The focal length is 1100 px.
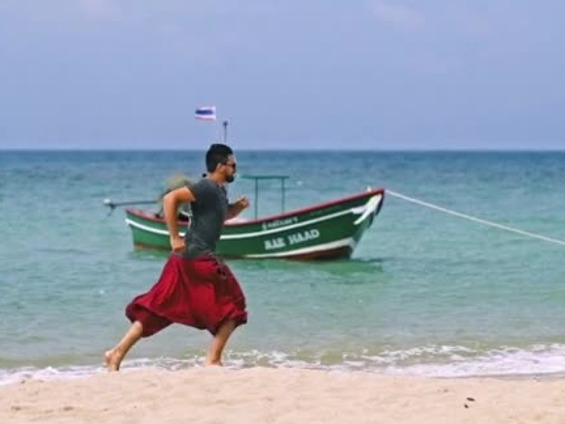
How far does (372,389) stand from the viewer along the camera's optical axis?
6.75 metres

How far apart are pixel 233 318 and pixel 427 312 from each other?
6170mm

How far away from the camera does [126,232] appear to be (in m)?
26.5

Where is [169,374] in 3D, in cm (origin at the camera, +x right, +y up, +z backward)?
(-72, -104, -701)

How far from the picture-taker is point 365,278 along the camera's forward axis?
1680 centimetres

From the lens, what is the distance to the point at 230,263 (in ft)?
61.0

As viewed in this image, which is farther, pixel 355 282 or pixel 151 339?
pixel 355 282

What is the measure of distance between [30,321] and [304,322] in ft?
9.96

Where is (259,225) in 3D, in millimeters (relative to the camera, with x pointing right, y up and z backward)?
(-390, -234, -18780)

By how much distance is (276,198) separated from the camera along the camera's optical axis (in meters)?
43.7

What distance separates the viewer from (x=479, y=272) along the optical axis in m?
17.2

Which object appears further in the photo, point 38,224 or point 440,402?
point 38,224

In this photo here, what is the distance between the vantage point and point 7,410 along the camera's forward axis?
639 centimetres

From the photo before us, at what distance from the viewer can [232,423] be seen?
5955 mm

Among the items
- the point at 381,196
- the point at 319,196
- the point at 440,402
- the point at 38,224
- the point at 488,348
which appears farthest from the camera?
the point at 319,196

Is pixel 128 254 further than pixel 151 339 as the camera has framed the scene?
Yes

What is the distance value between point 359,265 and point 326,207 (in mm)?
1170

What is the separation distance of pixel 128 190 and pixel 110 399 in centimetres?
4691

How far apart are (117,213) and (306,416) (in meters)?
28.8

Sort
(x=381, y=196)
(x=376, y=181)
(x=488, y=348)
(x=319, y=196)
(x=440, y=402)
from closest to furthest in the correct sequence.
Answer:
(x=440, y=402)
(x=488, y=348)
(x=381, y=196)
(x=319, y=196)
(x=376, y=181)

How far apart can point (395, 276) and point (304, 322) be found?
495 cm

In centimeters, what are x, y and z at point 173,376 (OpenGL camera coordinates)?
(-69, -104, -696)

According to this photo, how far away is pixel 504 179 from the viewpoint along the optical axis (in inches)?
2402
